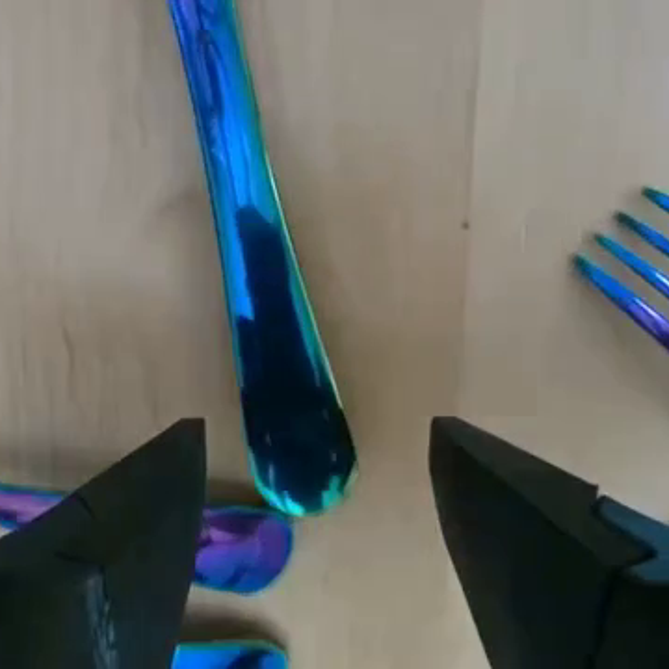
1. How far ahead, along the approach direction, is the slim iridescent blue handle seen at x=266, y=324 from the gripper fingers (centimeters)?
about 0.7 centimeters
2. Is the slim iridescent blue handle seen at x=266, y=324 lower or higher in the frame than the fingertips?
higher
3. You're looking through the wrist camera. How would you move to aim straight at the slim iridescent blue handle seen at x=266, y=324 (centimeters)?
1.2 centimeters left and 2.1 centimeters up
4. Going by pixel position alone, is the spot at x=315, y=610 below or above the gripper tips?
below
